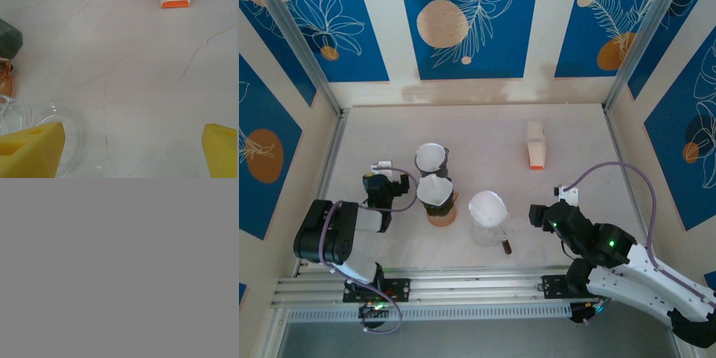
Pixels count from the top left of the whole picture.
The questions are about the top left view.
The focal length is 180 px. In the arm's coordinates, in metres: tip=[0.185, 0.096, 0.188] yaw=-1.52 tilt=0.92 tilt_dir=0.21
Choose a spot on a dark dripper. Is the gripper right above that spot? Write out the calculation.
Dark dripper: at (1, 37)
Where the gripper would land: (159, 145)
Error right in the picture ~ -0.288 m
Error up in the picture ~ 0.190 m
Picture right, in the arm's axes = (cos(yaw), sin(yaw)) = (cos(-1.52), sin(-1.52)) = (0.051, -0.999)
Picture up, in the arm's axes = (-sin(yaw), cos(yaw)) = (0.999, 0.051)
Move = error right * picture right + error up * picture up = -0.288 * (0.051, -0.999) + 0.190 * (0.999, 0.051) = (0.175, 0.297) m
Target = tip + move = (0.185, 0.096) + (0.175, 0.297) = (0.360, 0.393) m
Length of the move = sqrt(0.175**2 + 0.297**2) = 0.345 m
Lined up (within 0.02 m)? 0.345 >= 0.02, so no
